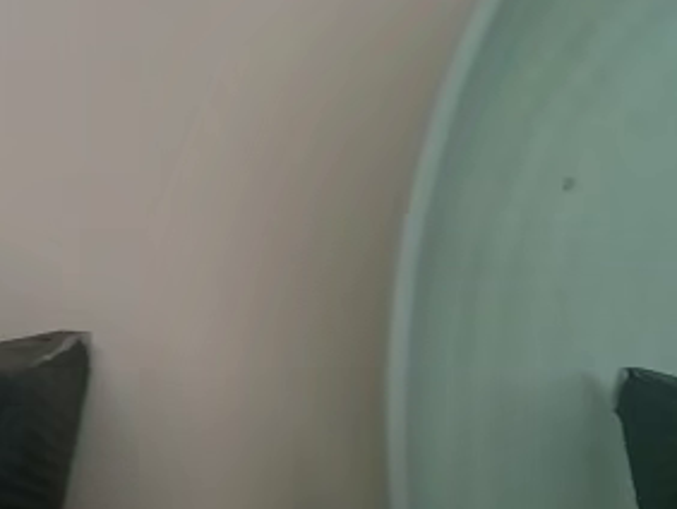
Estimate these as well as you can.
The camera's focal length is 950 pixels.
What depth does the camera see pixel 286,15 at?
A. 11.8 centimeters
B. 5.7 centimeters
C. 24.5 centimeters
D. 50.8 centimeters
A.
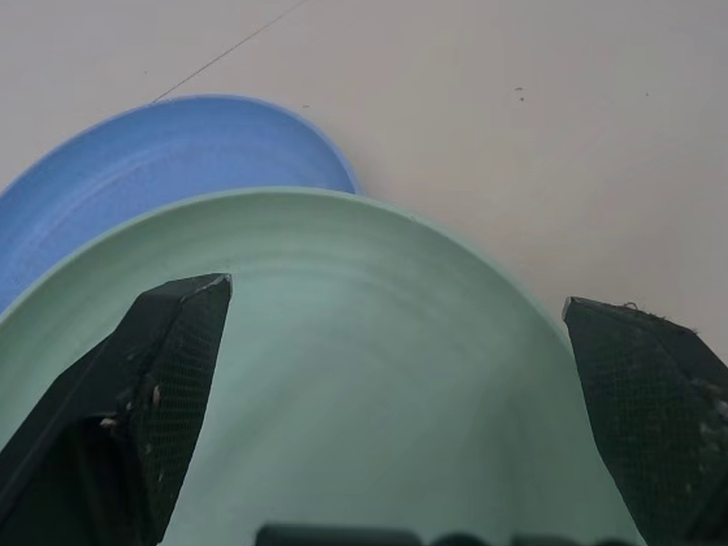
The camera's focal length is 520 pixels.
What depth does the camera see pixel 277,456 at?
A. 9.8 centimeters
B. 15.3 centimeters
B.
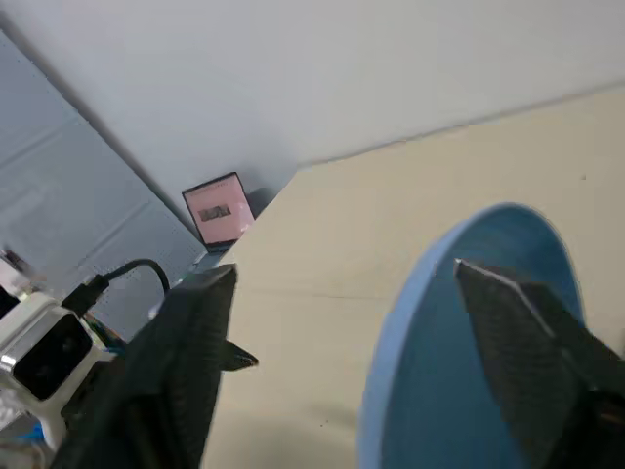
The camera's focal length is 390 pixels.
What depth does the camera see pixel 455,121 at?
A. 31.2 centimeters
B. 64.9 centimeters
B.
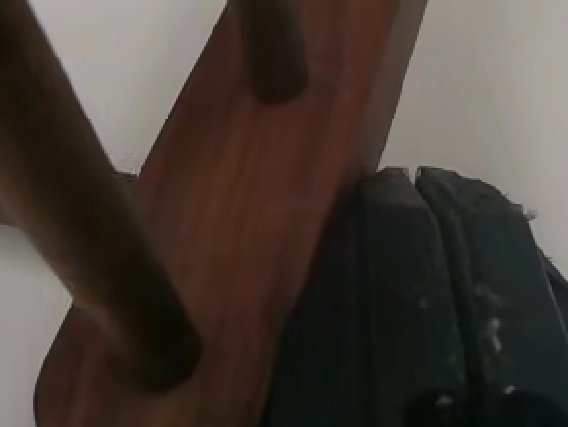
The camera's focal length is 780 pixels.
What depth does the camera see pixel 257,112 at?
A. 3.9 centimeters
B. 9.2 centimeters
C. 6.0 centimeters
B.
